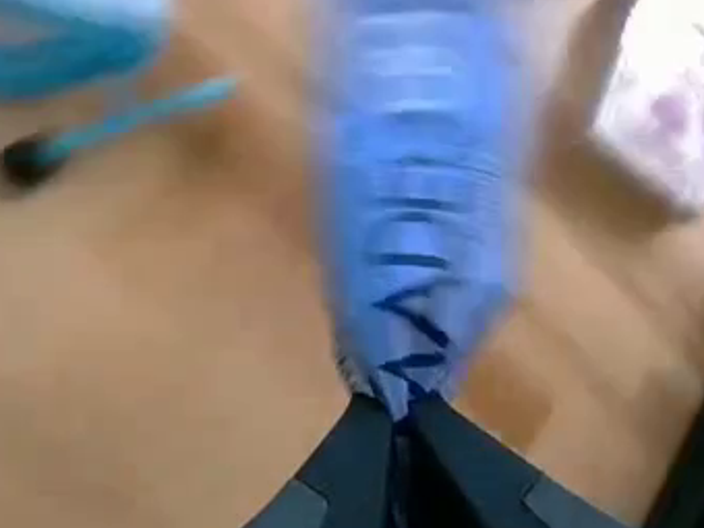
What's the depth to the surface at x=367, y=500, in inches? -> Roughly 2.6in
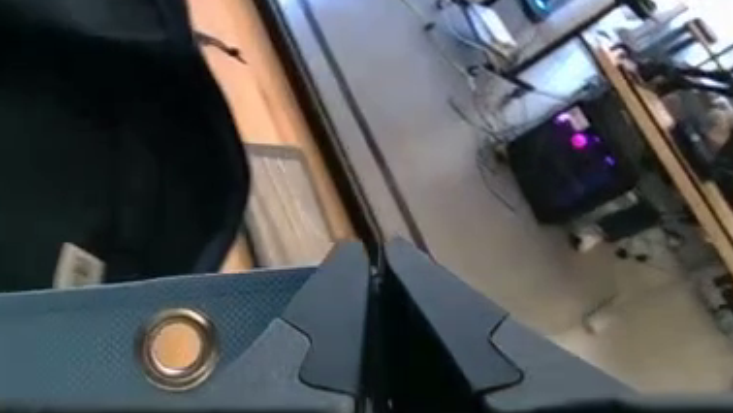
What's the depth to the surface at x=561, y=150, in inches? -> Roughly 132.6in
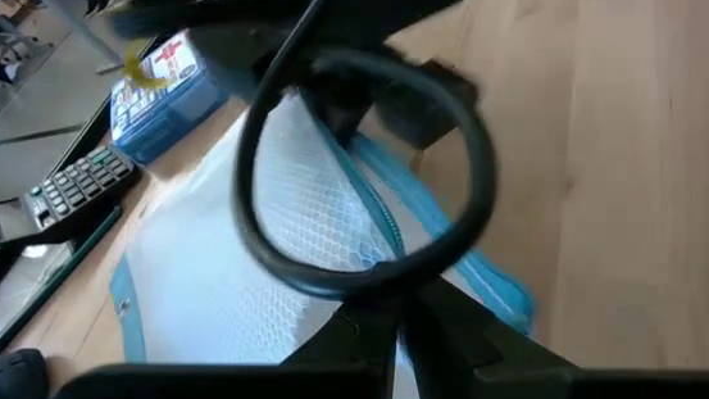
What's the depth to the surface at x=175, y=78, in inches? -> Roughly 18.1in
